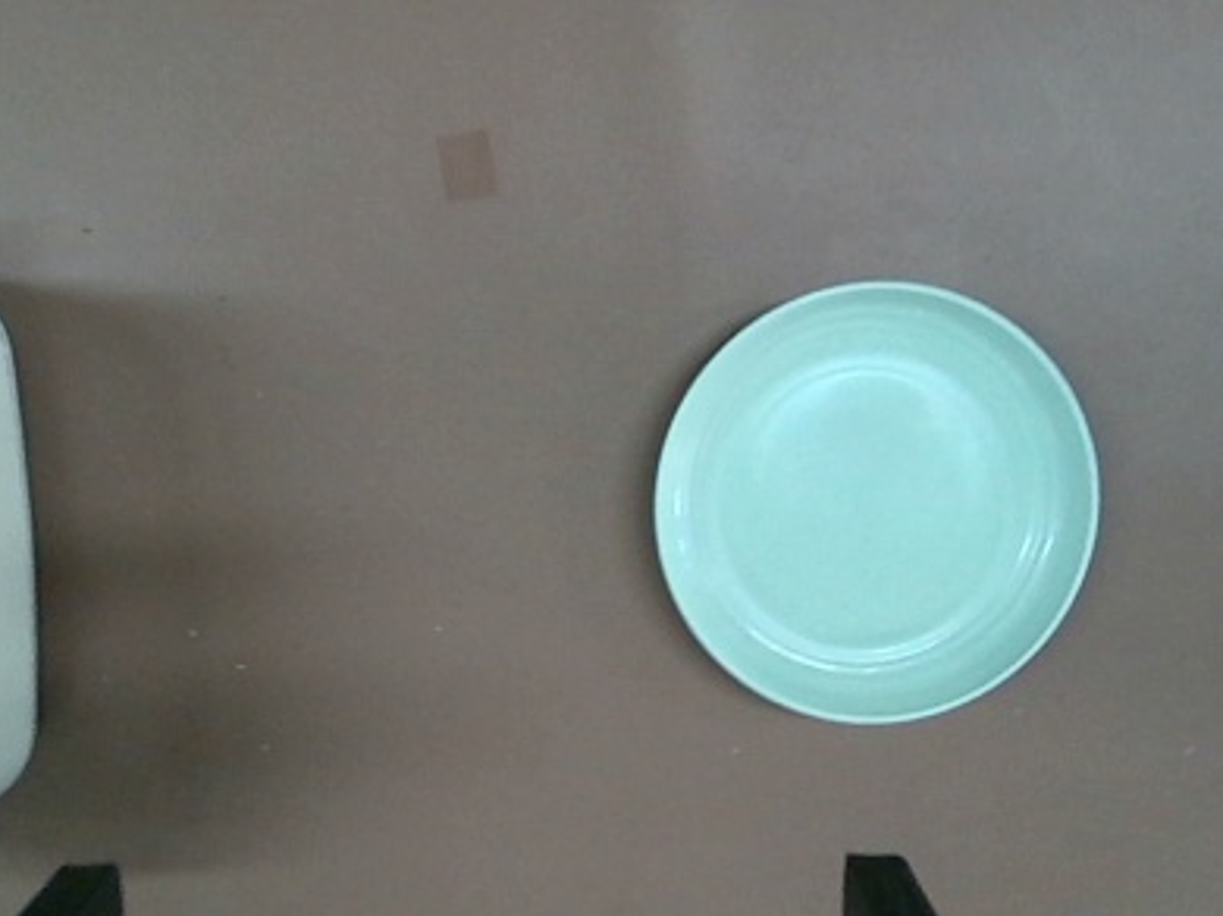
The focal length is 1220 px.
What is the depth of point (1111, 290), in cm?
55.7
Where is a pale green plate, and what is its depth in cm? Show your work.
Location: (876, 478)
Opposite edges: (656, 501), (1095, 501)
Apparent size = 1095 - 656 = 439 px
Actual size ≈ 19.8 cm
Depth = focal length × actual size / apparent size = 1220 × 19.8 / 439 = 55.0 cm
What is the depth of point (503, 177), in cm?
55.3
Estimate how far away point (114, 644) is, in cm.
56.8
